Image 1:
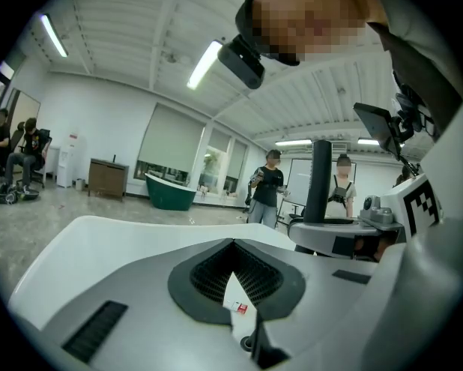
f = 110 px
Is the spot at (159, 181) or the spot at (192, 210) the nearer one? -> spot at (159, 181)
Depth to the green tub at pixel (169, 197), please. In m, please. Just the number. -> 2.20
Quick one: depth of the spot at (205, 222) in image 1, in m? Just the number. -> 2.22
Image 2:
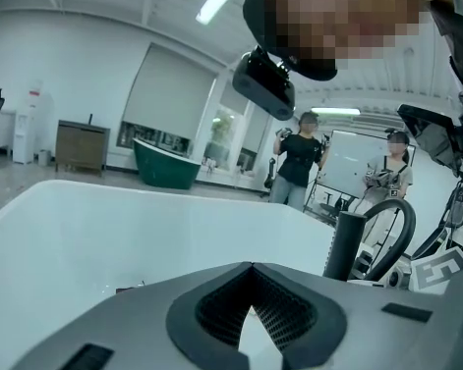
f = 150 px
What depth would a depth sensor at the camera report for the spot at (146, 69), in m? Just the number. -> 2.16
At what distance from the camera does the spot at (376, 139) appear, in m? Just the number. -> 1.30
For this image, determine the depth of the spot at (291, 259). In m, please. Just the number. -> 0.92
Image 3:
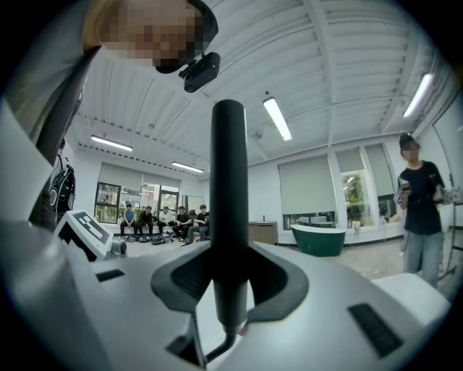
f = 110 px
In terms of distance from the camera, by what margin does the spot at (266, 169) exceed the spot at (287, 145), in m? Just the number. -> 0.67
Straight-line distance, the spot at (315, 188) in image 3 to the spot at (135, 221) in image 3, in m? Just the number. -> 5.70
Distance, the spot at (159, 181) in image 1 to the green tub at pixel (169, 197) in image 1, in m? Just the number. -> 0.37
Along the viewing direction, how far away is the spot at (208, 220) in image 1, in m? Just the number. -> 2.37
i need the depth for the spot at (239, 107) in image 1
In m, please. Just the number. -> 2.51
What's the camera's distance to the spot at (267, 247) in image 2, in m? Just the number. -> 0.99
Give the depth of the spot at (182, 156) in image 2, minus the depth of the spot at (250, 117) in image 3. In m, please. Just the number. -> 1.32
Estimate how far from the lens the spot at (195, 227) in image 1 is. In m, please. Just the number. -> 0.70
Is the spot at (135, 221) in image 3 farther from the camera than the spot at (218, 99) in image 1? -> yes
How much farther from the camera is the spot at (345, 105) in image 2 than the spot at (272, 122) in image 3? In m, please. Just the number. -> 0.61
